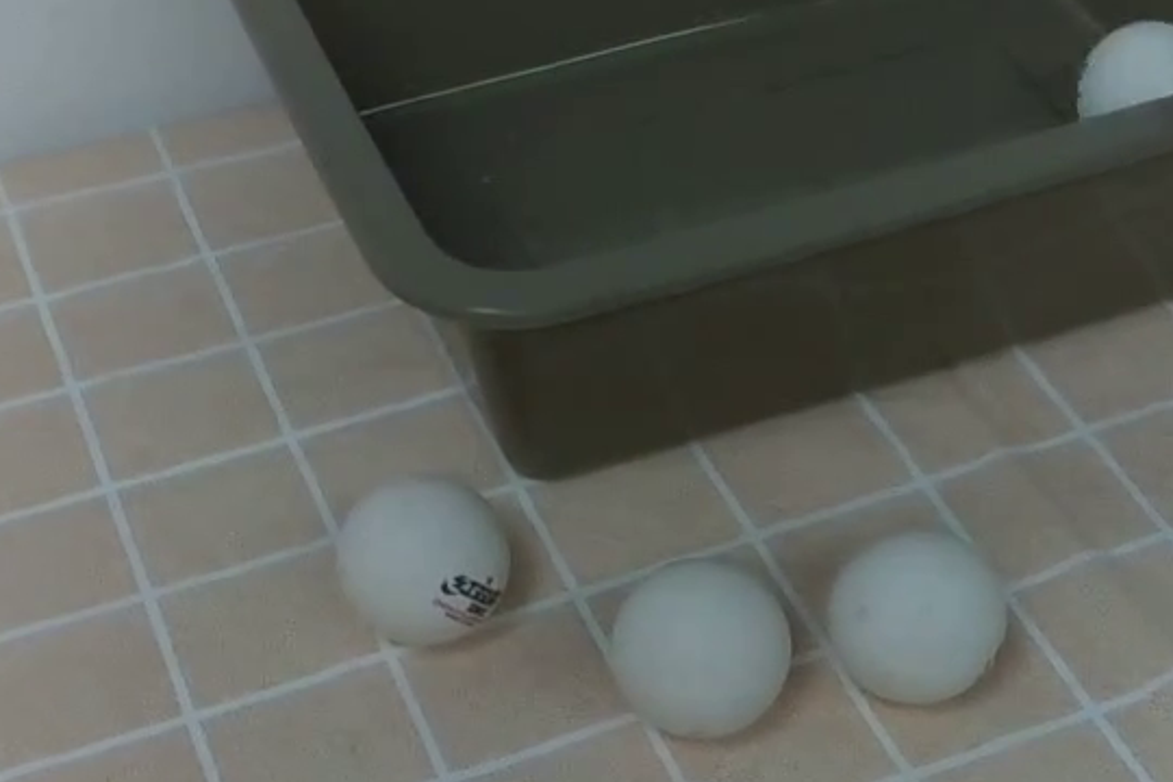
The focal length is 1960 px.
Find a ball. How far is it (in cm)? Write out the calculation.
Pixel: (422, 535)
Opposite edges: (384, 483), (460, 635)
Apparent size = √((460 - 384)² + (635 - 483)²) = 170 px
Physical size ≈ 3.9 cm
Depth = focal length · physical size / apparent size = 1960 · 3.9 / 170 = 45.0 cm
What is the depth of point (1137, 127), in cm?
45.0
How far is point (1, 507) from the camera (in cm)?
49.6
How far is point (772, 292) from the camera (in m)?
0.455
